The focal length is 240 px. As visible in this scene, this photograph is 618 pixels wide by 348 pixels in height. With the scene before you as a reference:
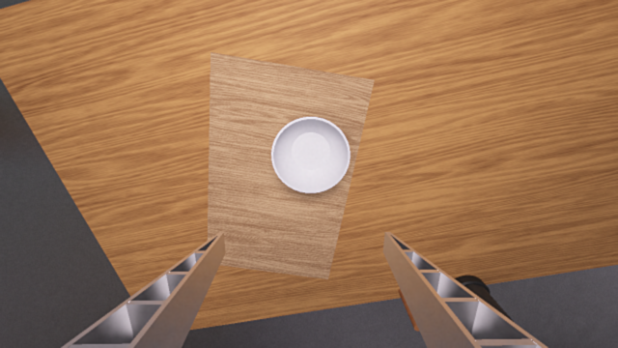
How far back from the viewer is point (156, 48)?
1.230 ft

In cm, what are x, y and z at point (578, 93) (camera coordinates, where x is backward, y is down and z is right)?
(-39.1, -13.2, 44.2)

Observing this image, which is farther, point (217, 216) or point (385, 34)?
point (217, 216)

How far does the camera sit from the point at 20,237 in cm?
129.0

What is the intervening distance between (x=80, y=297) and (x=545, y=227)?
7.100 ft

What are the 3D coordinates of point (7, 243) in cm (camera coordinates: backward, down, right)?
(-130.3, 37.7, -165.0)

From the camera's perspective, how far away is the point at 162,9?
1.171 feet

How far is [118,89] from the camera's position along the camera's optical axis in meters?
0.396

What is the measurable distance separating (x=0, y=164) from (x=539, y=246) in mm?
2082

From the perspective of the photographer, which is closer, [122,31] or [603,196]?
[122,31]

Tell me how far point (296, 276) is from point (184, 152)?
0.343 m

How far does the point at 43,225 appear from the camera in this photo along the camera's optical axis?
1.264 meters

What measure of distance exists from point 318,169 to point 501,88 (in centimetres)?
32.9

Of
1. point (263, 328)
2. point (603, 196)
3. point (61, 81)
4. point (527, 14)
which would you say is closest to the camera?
point (527, 14)

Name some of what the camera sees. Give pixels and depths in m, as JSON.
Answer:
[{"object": "bowl", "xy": [310, 155], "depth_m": 0.425}]

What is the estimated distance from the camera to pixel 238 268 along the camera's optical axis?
0.516 m

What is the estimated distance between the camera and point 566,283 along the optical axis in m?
1.358

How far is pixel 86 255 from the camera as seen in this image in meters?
1.326
